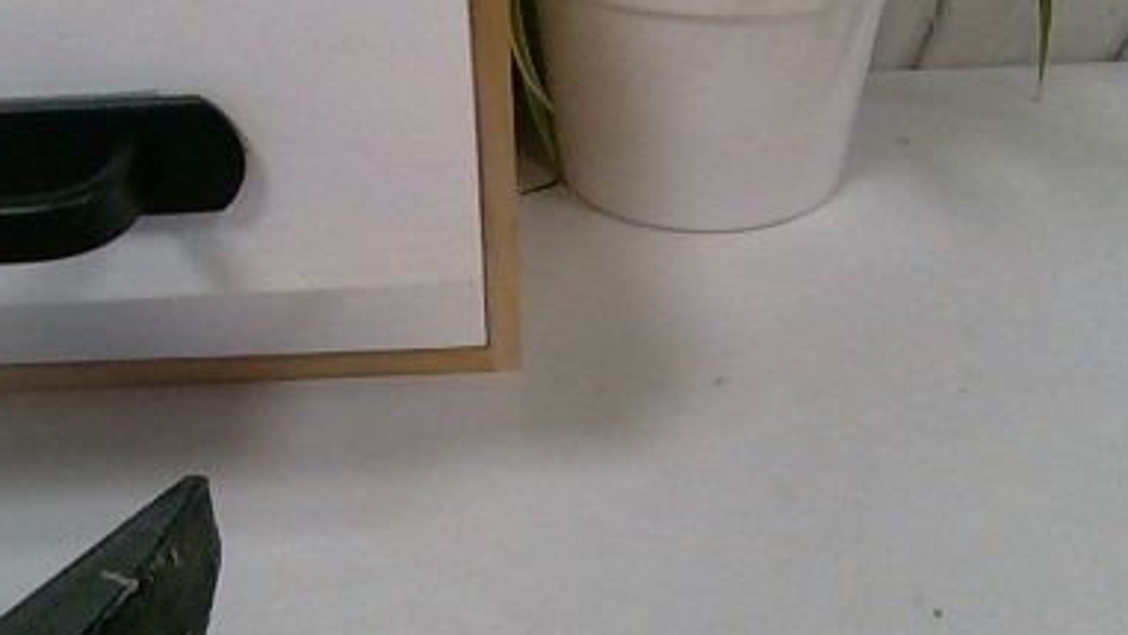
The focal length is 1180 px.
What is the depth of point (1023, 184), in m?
0.58
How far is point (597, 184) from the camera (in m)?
0.55
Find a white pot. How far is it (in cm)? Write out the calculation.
Position in the image: (713, 84)
Edge pixels: (546, 87), (859, 90)
Span in pixels = √((859 − 546)² + (90 − 87)²) = 313 px
True span ≈ 14.0 cm
Distance from the camera = focal length × true span ÷ span in pixels = 1180 × 14.0 ÷ 313 = 52.8 cm
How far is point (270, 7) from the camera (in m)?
0.27
